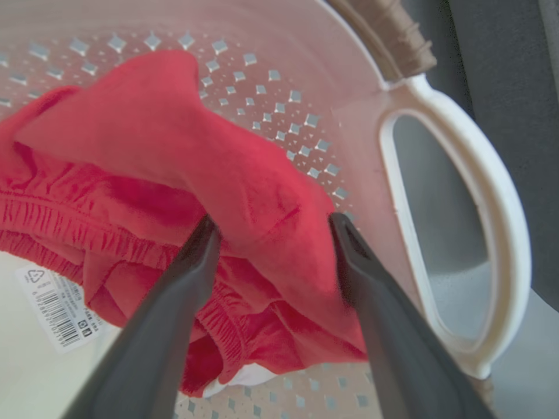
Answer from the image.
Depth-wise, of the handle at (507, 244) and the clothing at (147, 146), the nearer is the handle.
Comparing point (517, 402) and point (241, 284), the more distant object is point (517, 402).
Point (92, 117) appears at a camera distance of 0.10 m.
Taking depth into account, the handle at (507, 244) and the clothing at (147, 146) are 0.11 m apart.
